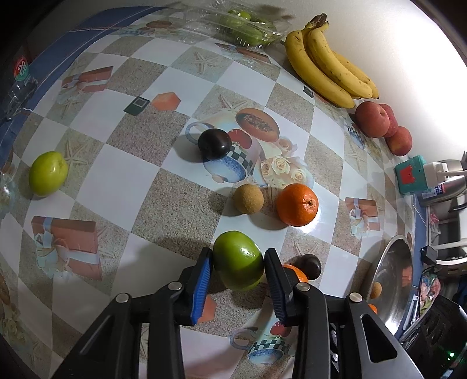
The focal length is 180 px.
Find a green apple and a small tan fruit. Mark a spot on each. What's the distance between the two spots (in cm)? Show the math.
Green apple: at (239, 263), depth ≈ 10.9 cm
Small tan fruit: at (248, 200), depth ≈ 14.4 cm
Difference in the image plane ≈ 4.2 cm
Depth difference = 14.4 − 10.9 = 3.5 cm
Straight-line distance = √(difference in the image plane² + depth difference²) = √(4.2² + 3.5²) = 5.5 cm
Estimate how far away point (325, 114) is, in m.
0.226
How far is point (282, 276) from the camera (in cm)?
8.8
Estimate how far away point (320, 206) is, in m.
0.191
